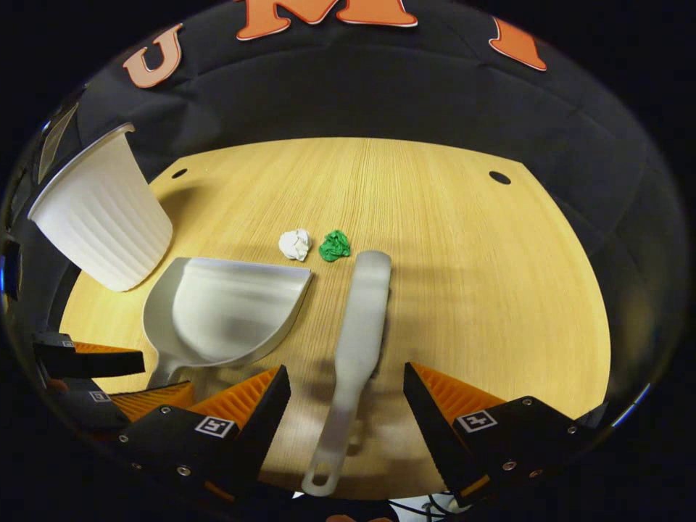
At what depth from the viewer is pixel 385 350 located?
21.0cm

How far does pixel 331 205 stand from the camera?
13.60 inches

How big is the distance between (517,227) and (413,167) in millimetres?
238

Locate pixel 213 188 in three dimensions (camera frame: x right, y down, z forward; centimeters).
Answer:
(-27.9, -17.4, 40.5)

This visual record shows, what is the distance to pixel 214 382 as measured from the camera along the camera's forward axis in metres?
0.181

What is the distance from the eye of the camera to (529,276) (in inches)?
9.89

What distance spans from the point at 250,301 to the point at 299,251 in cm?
8.8

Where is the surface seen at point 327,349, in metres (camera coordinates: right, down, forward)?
(-0.020, 0.099, 0.212)

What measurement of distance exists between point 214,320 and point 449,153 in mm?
596

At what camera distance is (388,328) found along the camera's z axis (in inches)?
8.81

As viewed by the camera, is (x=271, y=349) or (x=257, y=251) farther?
(x=257, y=251)

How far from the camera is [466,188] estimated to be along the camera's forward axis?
1.221ft

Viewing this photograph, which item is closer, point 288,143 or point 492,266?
point 492,266

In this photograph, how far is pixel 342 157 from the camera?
1.469ft

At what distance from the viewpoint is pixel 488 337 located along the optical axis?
20.8 centimetres

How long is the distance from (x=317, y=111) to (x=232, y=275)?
459 mm

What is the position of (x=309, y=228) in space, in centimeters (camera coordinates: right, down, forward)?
(-5.4, -5.1, 31.6)

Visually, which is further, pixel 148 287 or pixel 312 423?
pixel 148 287

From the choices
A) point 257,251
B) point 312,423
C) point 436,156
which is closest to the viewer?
point 312,423

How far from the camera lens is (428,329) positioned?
0.221 m

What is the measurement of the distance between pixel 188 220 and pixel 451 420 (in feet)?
1.527

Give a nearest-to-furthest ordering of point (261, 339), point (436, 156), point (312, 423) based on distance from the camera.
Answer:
1. point (312, 423)
2. point (261, 339)
3. point (436, 156)

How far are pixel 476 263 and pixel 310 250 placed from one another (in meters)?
0.217
